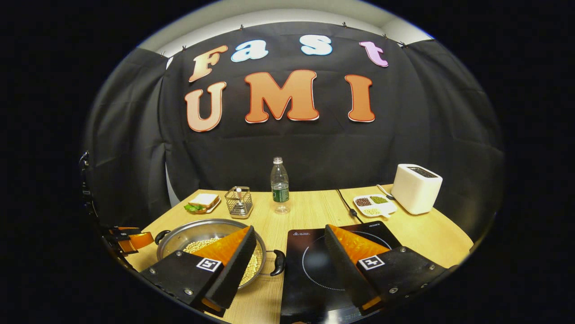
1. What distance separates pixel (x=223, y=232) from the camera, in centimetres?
35.3cm.
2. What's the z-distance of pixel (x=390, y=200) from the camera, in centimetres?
49.6cm.
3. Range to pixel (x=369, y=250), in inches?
3.1in.
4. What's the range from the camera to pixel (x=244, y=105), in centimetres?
66.7cm.
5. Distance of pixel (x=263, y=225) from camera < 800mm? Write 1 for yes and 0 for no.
1
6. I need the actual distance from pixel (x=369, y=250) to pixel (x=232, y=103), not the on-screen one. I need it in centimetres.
81.4cm.
